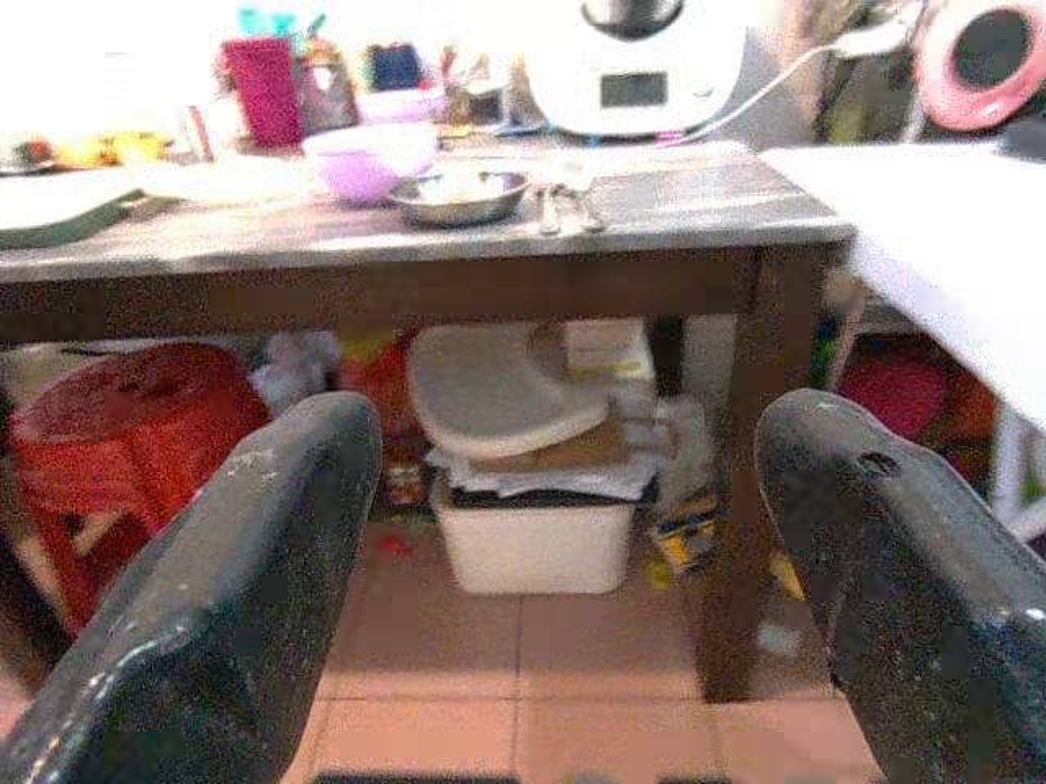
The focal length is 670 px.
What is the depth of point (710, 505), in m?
1.06
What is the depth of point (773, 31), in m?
1.09
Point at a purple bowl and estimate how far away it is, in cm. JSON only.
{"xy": [368, 159], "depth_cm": 63.3}
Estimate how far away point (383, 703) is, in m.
0.98
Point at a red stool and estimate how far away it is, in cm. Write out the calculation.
Position in the image: (138, 425)
Endpoints: (39, 530), (207, 343)
Span in pixels = sqrt((207 - 39)**2 + (530 - 343)**2) = 251 px
Real span ~ 33.2 cm
Depth = focal length * real span / span in pixels = 670 * 33.2 / 251 = 88.6 cm
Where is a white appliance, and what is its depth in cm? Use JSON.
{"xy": [630, 64], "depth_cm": 88.1}
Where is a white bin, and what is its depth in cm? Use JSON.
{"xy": [533, 492], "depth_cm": 101.2}
